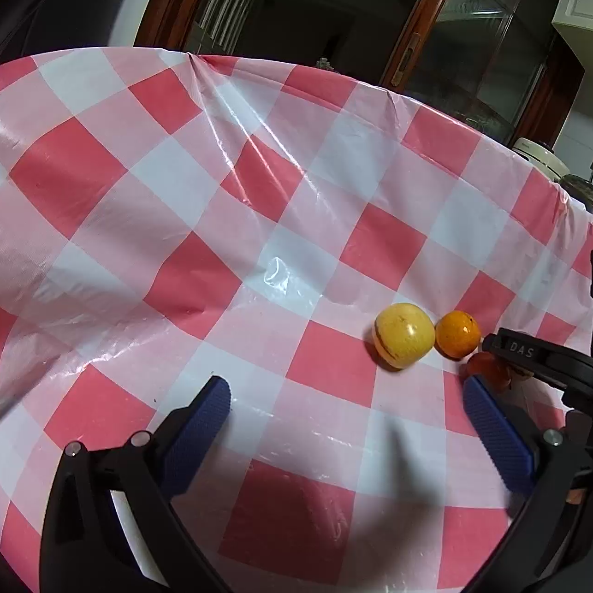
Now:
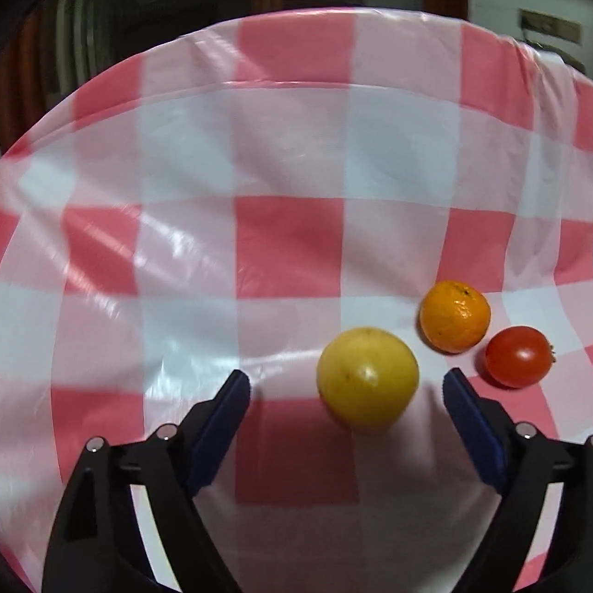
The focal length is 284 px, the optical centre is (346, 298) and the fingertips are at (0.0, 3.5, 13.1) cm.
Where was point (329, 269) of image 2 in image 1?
[398, 272]
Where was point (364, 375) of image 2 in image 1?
[408, 329]
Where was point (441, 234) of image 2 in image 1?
[467, 284]
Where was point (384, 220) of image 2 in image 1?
[442, 260]
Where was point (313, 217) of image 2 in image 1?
[405, 238]
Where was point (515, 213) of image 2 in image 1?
[516, 293]
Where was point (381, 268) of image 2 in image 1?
[427, 287]
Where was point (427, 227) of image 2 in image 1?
[462, 276]
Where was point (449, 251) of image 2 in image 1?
[468, 297]
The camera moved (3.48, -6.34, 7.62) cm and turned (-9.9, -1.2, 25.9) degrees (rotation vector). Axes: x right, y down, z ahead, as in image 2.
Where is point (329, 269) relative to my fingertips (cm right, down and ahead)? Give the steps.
Match in image 1: (398, 272)
Lens distortion: small
Without the rotation = (398, 272) rotated by (9.9, 1.2, -25.9) degrees = (378, 200)
Shift in y = 200 - 269 = -69 px
Pixels from centre = 200 - 298 = -98 px
Depth = (focal length * move down - pixels from centre * move ahead) / shift = (284 * (-6.34) - (-98) * 7.62) / (-69) = (-1800.56 - (-746.76)) / (-69) = -1053.8 / (-69) = 15.3 cm
Right of the camera = (x - centre x) * depth / focal length = (329 - 346) * 15.3 / 284 = -0.9 cm
Down from the camera = (y - centre y) * depth / focal length = (269 - 298) * 15.3 / 284 = -1.6 cm
Offset = (right, down, depth) - fingertips = (-0.9, -1.6, 15.3) - (0.0, 3.5, 13.1) = (-0.9, -5.1, 2.2) cm
Between the fingers? no
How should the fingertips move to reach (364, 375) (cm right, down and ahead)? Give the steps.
Match in image 1: (408, 329)
Lens distortion: small
Without the rotation = (408, 329) rotated by (9.9, 1.2, -25.9) degrees = (411, 250)
Shift in y = 250 - 375 = -125 px
Pixels from centre = 250 - 298 = -48 px
Depth = (focal length * move down - pixels from centre * move ahead) / shift = (284 * (-6.34) - (-48) * 7.62) / (-125) = (-1800.56 - (-365.76)) / (-125) = -1434.8 / (-125) = 11.5 cm
Right of the camera = (x - centre x) * depth / focal length = (364 - 346) * 11.5 / 284 = 0.7 cm
Down from the camera = (y - centre y) * depth / focal length = (375 - 298) * 11.5 / 284 = 3.1 cm
Offset = (right, down, depth) - fingertips = (0.7, 3.1, 11.5) - (0.0, 3.5, 13.1) = (0.7, -0.4, -1.6) cm
Between the fingers? yes
